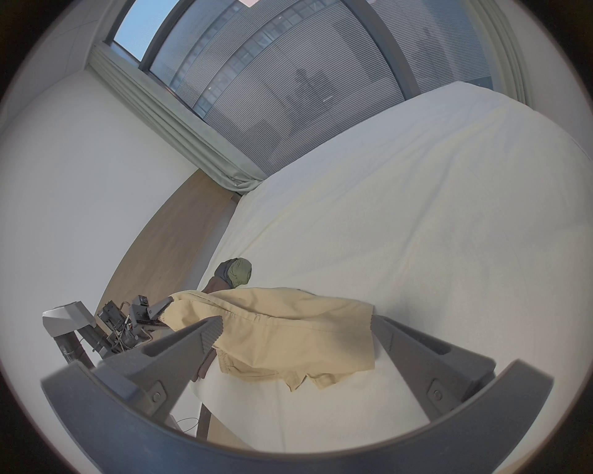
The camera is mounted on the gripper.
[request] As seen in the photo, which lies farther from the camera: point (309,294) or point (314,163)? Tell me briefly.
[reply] Point (314,163), I'd say.
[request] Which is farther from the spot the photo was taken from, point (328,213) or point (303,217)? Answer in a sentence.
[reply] Point (303,217) is deeper.
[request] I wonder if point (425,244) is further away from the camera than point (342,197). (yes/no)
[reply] no
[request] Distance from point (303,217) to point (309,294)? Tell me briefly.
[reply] roughly 12.1 inches
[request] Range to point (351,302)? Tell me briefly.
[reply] Close to 11.2 inches.
